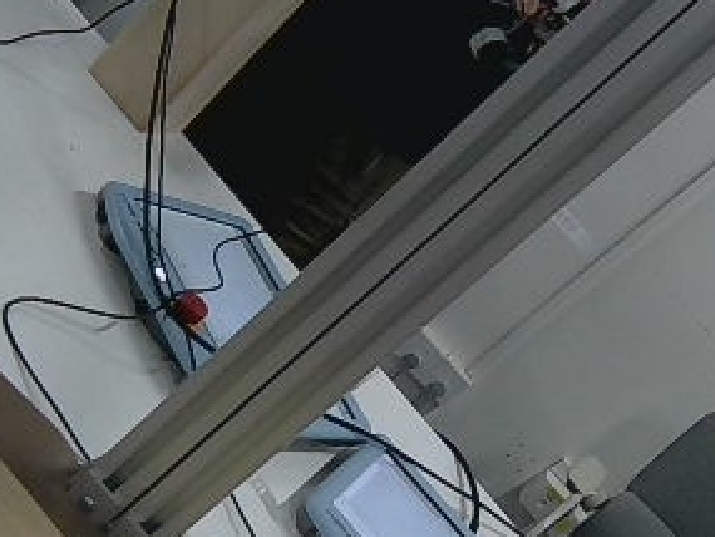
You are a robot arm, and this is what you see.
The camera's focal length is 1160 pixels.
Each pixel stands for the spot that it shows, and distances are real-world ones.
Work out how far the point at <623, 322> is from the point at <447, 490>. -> ~1.36 m
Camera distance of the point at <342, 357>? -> Close to 0.59 m.
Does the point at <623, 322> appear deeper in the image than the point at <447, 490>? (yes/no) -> Yes
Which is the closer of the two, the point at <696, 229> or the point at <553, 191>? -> That's the point at <553, 191>.
